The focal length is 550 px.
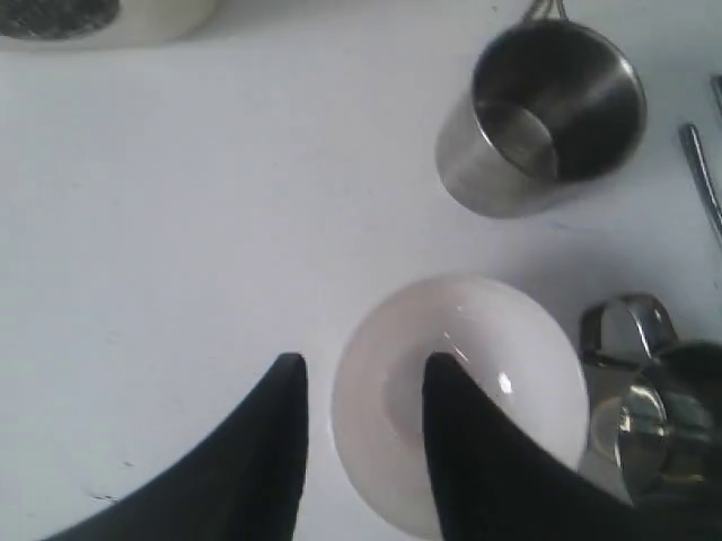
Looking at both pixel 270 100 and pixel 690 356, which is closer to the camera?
pixel 690 356

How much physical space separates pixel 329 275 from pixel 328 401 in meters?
0.065

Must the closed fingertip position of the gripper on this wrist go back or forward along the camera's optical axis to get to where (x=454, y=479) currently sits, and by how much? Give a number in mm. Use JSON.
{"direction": "back", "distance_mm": 29}

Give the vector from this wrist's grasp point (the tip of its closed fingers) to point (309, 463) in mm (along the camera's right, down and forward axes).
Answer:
(-26, 74, 151)

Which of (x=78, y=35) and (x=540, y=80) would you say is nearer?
(x=78, y=35)

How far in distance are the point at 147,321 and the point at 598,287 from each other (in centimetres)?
24.4

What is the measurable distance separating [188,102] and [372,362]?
0.572 feet

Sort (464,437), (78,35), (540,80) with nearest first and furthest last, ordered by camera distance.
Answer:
(464,437) → (78,35) → (540,80)

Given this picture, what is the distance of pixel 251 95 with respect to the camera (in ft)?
1.036

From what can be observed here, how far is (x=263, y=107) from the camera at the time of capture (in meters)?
0.315

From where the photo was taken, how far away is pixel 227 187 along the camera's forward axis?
0.985 ft

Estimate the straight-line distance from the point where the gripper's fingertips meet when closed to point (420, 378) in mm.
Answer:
175

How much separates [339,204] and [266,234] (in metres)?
0.043

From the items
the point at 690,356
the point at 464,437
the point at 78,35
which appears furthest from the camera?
the point at 78,35

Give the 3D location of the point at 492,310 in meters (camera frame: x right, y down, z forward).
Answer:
(0.071, 0.035, 0.296)

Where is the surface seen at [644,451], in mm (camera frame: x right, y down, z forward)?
(142, 102, 279)

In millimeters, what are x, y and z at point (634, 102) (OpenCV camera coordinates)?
(127, -66, 258)

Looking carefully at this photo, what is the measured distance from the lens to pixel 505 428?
0.086 m

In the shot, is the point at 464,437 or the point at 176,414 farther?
the point at 176,414

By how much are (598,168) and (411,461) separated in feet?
0.550

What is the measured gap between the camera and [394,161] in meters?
0.318

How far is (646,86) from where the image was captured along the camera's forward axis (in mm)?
355

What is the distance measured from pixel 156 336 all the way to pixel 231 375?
42 millimetres

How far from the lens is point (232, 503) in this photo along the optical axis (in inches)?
2.59

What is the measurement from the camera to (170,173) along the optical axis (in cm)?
29.8

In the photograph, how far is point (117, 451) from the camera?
260mm

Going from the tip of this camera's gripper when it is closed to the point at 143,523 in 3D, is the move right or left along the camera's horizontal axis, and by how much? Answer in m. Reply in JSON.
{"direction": "left", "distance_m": 0.025}
